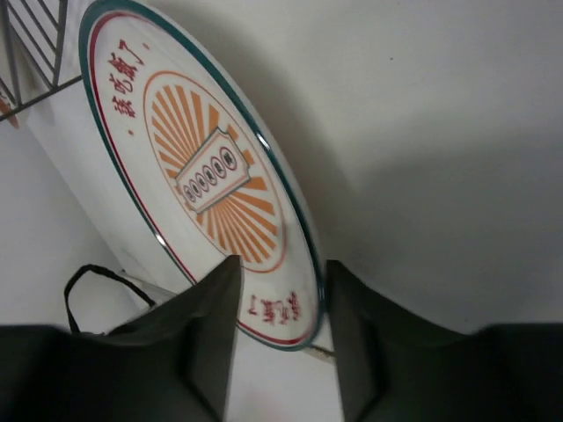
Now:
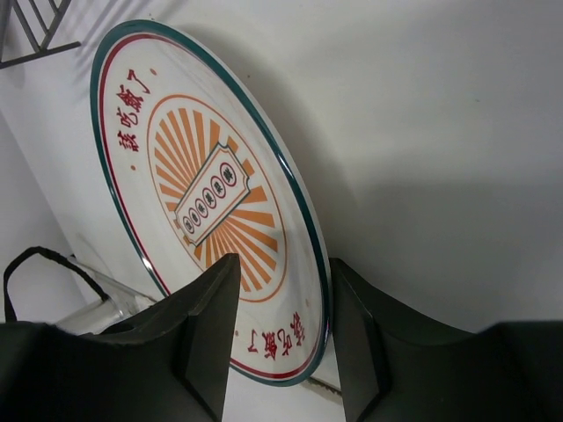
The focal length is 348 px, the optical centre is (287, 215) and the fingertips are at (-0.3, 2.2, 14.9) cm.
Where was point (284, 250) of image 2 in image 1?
[282, 236]
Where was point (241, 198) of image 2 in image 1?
[241, 182]
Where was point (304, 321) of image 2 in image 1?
[301, 301]
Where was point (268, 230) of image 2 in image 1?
[268, 216]
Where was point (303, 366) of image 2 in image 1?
[301, 338]
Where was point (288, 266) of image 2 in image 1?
[286, 251]
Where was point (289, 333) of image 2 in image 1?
[287, 306]
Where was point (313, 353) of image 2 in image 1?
[309, 329]
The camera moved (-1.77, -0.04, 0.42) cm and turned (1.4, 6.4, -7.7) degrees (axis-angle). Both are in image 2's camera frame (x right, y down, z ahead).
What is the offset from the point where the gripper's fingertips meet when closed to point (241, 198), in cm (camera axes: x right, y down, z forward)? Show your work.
Same point in image 1: (241, 182)
Lens distortion: small
Corrected for the turn = (241, 182) rotated by (-1.4, -6.4, 7.7) degrees = (205, 181)
Parallax in x = 205 - 241 = -36 px
Pixels from centre = 205 - 287 = -82 px
Depth = (focal length × move right - pixels from centre × move ahead) / parallax = (348 × (-1.77) - (-82) × 0.42) / (-36) = (-615.96 - (-34.44)) / (-36) = -581.52 / (-36) = 16.2 cm
Right of the camera = (x - centre x) × depth / focal length = (241 - 287) × 16.2 / 348 = -2.1 cm
Down from the camera = (y - centre y) × depth / focal length = (198 - 215) × 16.2 / 348 = -0.8 cm
Offset = (right, down, depth) - fingertips = (-2.1, -0.8, 16.2) - (-0.3, 2.2, 14.9) = (-1.8, -3.0, 1.3) cm
Would closing now pinch that exact spot? no
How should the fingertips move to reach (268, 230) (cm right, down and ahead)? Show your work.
Same point in image 1: (268, 216)
Lens distortion: small
Corrected for the turn = (268, 216) rotated by (-1.4, -6.4, 7.7) degrees = (228, 219)
Parallax in x = 228 - 268 = -40 px
Pixels from centre = 228 - 287 = -59 px
Depth = (focal length × move right - pixels from centre × move ahead) / parallax = (348 × (-1.77) - (-59) × 0.42) / (-40) = (-615.96 - (-24.78)) / (-40) = -591.18 / (-40) = 14.8 cm
Right of the camera = (x - centre x) × depth / focal length = (268 - 287) × 14.8 / 348 = -0.8 cm
Down from the camera = (y - centre y) × depth / focal length = (230 - 215) × 14.8 / 348 = 0.6 cm
Offset = (right, down, depth) - fingertips = (-0.8, 0.6, 14.8) - (-0.3, 2.2, 14.9) = (-0.5, -1.6, -0.1) cm
Would closing now pinch that exact spot? maybe
